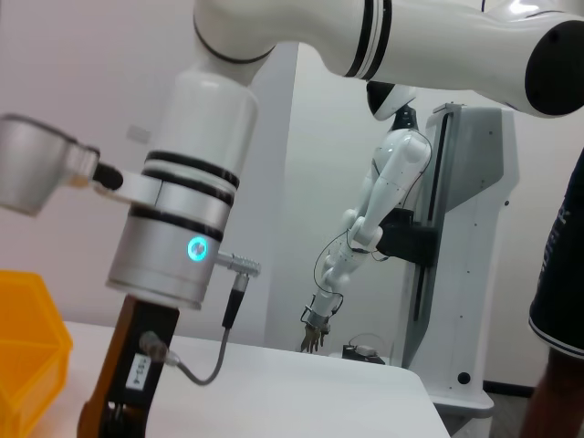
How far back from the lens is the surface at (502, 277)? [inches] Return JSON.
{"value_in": 105.2}

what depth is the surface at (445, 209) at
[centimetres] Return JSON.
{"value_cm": 187.2}

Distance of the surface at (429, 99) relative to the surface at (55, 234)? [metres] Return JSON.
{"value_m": 2.163}

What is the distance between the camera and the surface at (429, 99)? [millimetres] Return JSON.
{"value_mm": 2600}

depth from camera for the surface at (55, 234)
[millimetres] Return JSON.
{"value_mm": 765}

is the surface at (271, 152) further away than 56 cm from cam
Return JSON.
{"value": true}

